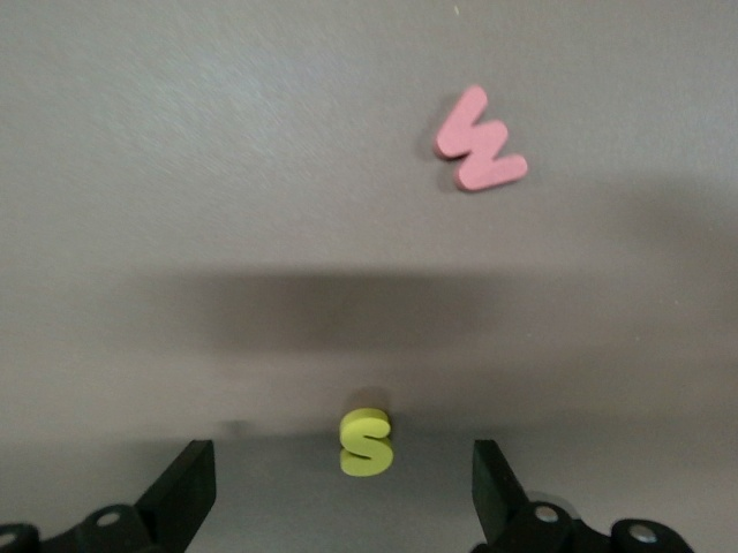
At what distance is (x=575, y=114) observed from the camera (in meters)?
0.17

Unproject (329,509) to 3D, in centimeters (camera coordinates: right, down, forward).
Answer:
(-1.8, 9.2, 17.9)

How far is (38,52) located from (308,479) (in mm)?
173

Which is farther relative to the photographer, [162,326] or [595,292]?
[595,292]

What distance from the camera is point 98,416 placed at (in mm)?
160

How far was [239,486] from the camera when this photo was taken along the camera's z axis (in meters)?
0.17

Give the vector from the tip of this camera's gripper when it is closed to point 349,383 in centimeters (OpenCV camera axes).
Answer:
(0.2, -2.3, 0.7)

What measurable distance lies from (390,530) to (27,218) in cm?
17.8

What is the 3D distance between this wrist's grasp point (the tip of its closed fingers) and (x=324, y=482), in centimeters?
2.3

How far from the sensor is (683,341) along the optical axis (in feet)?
0.62

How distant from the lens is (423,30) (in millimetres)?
153

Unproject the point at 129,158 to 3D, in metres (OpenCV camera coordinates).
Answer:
(-0.081, -0.041, 0.147)

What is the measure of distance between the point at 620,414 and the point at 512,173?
0.378 ft

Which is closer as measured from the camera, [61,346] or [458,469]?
[61,346]

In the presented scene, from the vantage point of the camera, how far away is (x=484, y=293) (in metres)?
0.17

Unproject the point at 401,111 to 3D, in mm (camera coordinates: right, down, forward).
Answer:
(10, -60, 156)

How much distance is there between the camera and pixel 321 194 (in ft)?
0.52

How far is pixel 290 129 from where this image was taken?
15.2cm

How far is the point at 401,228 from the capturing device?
0.16 metres

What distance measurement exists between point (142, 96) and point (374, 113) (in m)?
0.08

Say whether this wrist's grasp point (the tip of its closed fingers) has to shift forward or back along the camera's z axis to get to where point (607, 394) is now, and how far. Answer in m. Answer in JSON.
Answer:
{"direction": "forward", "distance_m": 0.023}

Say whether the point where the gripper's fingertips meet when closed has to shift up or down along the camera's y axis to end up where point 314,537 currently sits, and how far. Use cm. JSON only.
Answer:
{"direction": "down", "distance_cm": 4.2}

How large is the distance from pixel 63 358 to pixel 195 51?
115mm

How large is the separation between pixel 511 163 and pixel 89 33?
0.473 ft

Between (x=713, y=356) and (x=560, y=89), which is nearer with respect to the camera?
(x=560, y=89)
